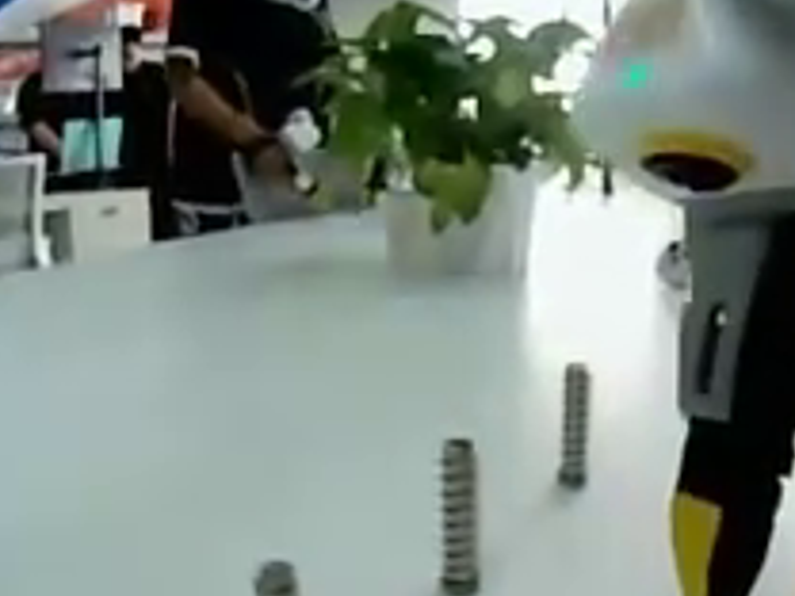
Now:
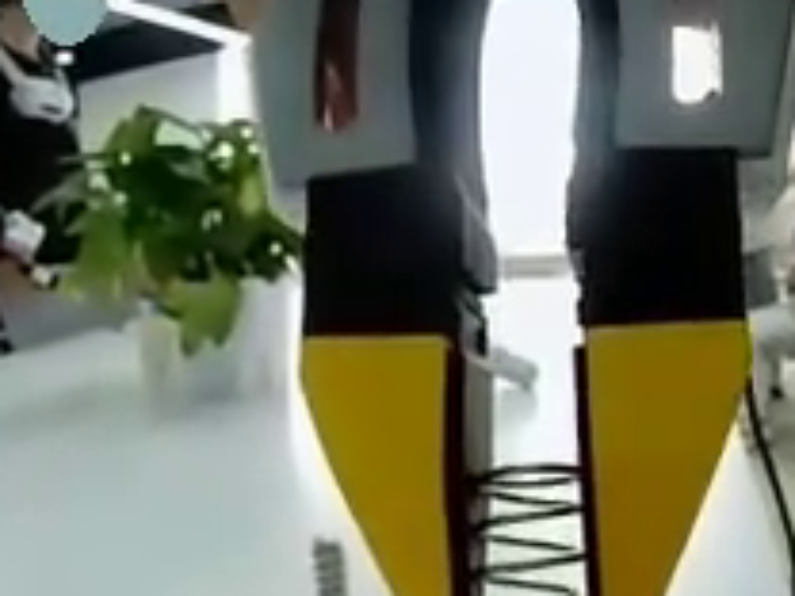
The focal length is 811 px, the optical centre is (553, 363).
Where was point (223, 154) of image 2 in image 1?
[482, 49]
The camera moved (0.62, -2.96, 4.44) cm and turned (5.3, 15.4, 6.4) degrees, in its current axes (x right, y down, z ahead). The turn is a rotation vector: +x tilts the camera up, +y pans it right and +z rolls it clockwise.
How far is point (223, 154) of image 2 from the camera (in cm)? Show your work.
Same point in image 1: (482, 49)
Lens distortion: too large to triangulate
Depth by eye ~ 75.6 cm
